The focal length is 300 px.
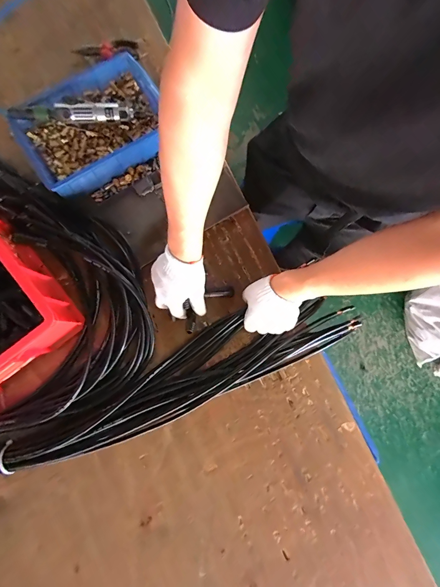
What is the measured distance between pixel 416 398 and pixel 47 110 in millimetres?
1675

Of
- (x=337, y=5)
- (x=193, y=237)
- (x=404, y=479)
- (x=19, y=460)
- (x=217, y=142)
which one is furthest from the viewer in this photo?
(x=404, y=479)

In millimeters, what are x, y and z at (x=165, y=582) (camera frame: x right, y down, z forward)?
(-102, 539, 551)

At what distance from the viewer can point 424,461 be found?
130.7 cm

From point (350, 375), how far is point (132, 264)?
1142mm

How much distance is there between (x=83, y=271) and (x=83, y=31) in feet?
2.013

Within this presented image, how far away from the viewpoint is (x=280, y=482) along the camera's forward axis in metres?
0.581

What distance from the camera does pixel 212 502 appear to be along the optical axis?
0.571m

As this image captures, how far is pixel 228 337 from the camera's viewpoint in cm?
60.7

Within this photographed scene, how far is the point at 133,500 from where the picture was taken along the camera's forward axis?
573 mm

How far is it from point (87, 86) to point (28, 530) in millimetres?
892

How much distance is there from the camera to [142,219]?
2.131ft

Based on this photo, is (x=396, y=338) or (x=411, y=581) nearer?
(x=411, y=581)

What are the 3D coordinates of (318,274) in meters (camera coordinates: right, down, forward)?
(0.151, -0.029, 0.454)

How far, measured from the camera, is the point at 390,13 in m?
0.206

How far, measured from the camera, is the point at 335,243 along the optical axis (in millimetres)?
638

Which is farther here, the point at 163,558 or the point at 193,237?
the point at 163,558

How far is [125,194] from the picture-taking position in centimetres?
65.6

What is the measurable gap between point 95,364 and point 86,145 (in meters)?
0.469

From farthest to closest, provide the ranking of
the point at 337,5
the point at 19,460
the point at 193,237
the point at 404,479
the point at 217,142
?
the point at 404,479, the point at 19,460, the point at 193,237, the point at 217,142, the point at 337,5

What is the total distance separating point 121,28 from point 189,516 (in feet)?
3.738

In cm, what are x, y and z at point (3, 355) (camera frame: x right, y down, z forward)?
(-34.0, 9.7, 46.5)

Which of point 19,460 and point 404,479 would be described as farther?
point 404,479
